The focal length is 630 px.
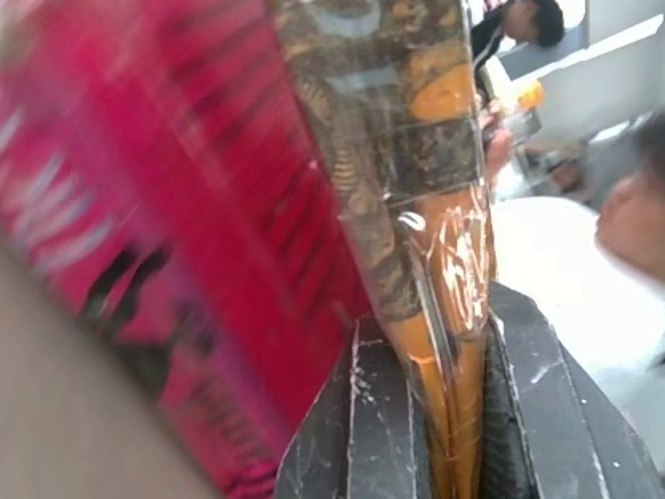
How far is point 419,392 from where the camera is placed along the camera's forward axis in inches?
2.70

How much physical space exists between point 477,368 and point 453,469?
1.2 centimetres

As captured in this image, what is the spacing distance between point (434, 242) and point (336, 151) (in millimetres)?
14

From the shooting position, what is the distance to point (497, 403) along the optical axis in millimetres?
67

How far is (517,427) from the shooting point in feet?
0.204

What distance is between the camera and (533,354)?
69 mm

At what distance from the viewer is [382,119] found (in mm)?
64

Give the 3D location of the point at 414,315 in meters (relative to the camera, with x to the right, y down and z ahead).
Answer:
(0.009, 0.007, 0.068)

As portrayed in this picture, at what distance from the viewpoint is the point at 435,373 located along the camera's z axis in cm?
6.9

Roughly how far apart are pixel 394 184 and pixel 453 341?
18mm

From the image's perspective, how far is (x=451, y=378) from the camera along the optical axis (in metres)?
0.069

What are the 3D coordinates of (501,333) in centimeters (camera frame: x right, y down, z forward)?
(1.9, 1.0, 7.1)

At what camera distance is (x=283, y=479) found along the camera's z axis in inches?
2.51

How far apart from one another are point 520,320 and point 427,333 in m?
0.013

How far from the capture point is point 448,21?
6.2 cm

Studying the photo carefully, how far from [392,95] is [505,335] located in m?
0.030

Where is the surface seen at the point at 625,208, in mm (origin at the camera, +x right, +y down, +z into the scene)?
(422, -59, 881)
